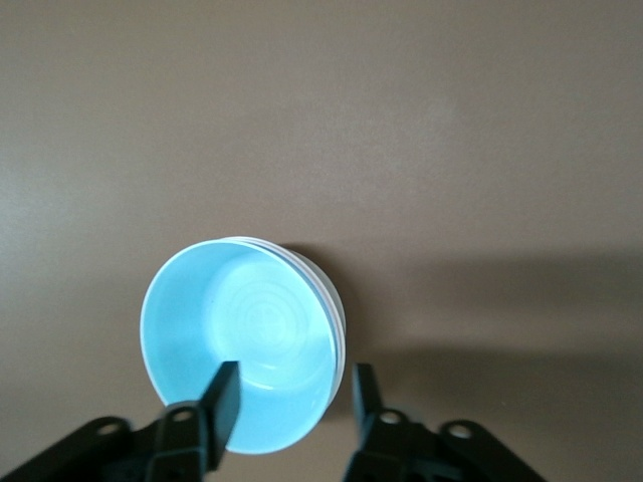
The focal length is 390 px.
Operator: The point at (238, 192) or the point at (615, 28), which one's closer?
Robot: The point at (615, 28).
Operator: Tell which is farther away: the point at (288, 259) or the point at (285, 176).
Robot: The point at (285, 176).
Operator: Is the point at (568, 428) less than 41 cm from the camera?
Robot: Yes.
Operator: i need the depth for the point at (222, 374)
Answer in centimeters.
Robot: About 14.4 cm.
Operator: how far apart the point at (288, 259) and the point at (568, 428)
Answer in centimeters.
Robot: About 18.4 cm.
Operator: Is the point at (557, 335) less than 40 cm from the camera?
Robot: Yes.
